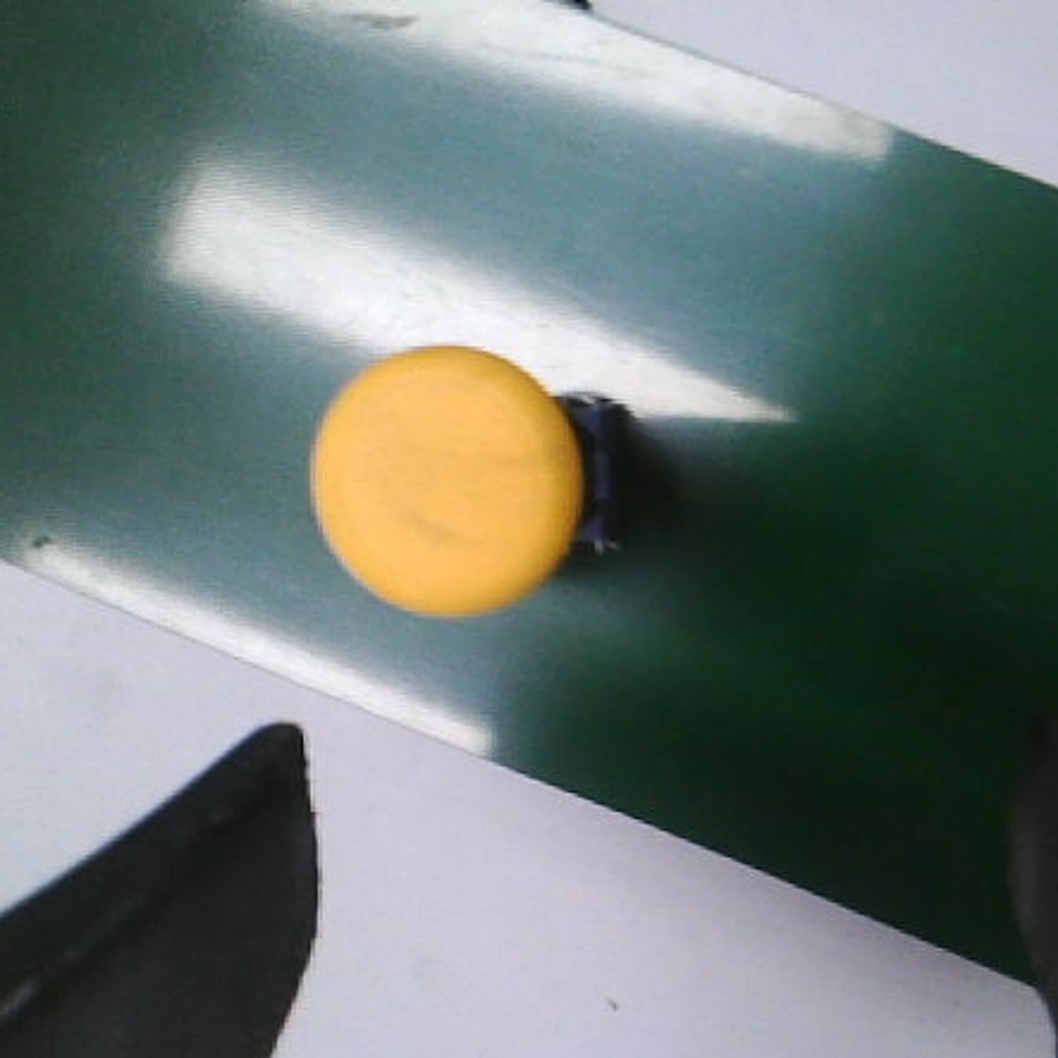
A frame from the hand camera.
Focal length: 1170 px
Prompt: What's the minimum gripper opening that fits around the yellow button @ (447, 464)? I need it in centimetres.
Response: 3.5 centimetres

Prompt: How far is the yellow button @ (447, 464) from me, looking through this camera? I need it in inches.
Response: 5.9 inches

